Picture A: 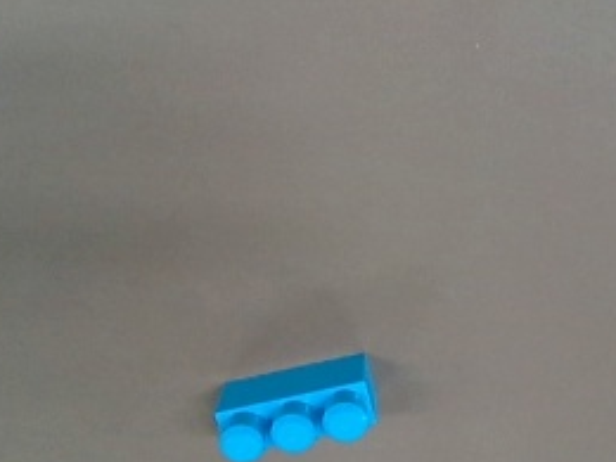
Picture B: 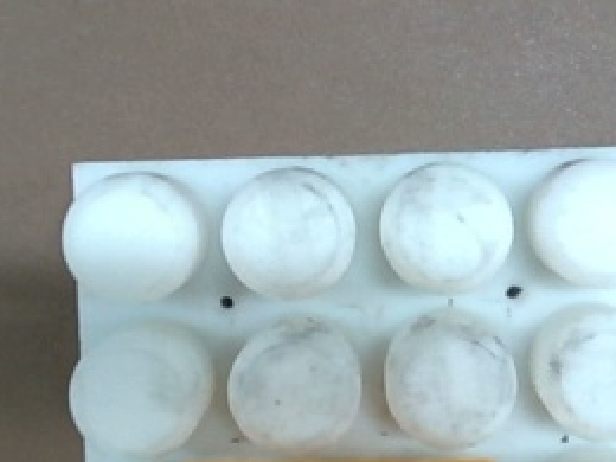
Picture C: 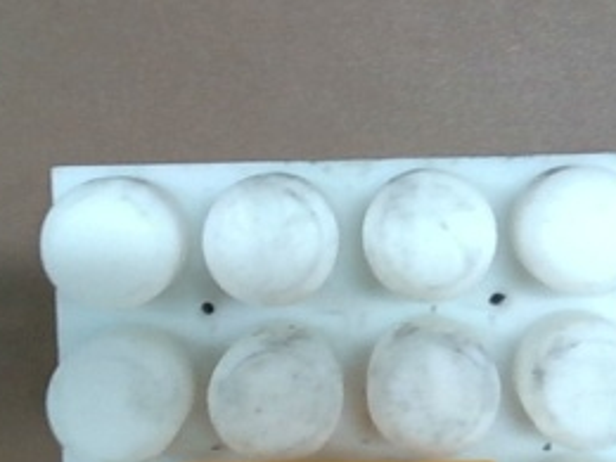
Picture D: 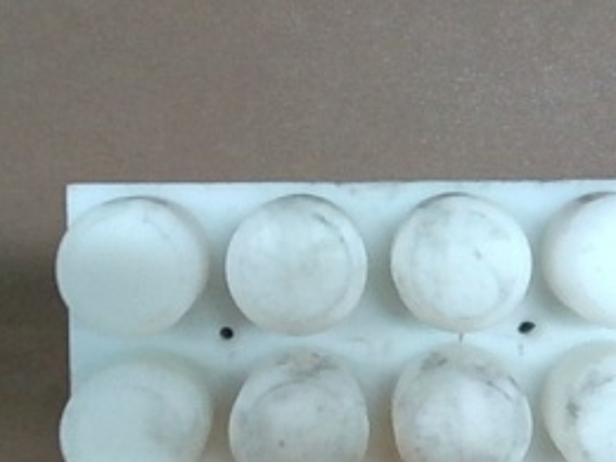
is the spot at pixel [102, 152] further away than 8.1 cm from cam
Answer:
yes
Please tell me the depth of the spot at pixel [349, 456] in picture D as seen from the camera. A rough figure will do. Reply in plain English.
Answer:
The spot at pixel [349, 456] in picture D sits 18 cm from the camera.
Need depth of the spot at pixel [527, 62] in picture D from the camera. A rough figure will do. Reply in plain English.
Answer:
The spot at pixel [527, 62] in picture D sits 19 cm from the camera.
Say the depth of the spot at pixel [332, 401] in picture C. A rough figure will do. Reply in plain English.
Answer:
The estimated depth of the spot at pixel [332, 401] in picture C from the camera is 19 cm.
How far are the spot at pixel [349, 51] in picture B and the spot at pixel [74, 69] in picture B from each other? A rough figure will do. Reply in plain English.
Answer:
A straight line from the spot at pixel [349, 51] in picture B to the spot at pixel [74, 69] in picture B would be 6 cm long.
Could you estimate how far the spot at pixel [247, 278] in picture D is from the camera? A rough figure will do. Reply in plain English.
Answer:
The spot at pixel [247, 278] in picture D has a depth from the camera of 18 cm.
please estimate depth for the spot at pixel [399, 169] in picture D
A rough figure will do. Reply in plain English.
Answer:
The range from the camera to the spot at pixel [399, 169] in picture D is 20 cm.
